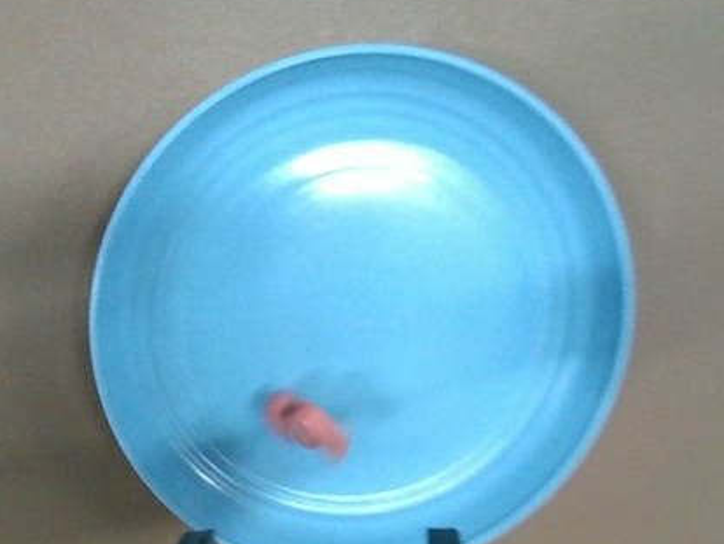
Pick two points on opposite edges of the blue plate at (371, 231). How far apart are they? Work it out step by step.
Real size ≈ 19.4 cm
Edge pixels: (91, 311), (633, 311)
Size in pixels = 633 − 91 = 542 px
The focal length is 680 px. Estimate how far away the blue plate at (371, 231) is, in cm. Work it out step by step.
Distance = focal length × real size ÷ size in pixels = 680 × 19.4 ÷ 542 = 24.3 cm
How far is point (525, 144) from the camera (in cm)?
24.4
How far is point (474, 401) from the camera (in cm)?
27.3
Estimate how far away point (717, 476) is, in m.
0.310
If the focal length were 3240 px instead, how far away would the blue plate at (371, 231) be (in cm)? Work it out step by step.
Distance = focal length × real size ÷ size in pixels = 3240 × 19.4 ÷ 542 = 116.0 cm
